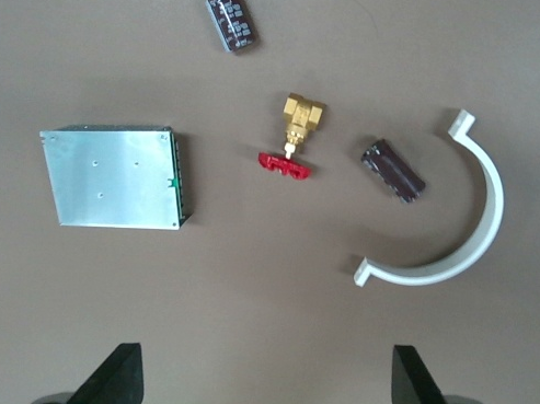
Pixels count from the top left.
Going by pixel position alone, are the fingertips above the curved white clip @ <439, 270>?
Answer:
No
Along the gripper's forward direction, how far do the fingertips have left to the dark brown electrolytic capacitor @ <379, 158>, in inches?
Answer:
9.7in
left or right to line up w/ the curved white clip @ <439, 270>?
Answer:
Right
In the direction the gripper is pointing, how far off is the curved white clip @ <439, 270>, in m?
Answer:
0.267m
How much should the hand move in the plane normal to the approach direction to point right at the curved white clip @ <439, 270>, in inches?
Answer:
Right 6.2in; down 1.0in
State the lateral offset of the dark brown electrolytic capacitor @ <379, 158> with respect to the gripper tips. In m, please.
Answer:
Right 0.091m
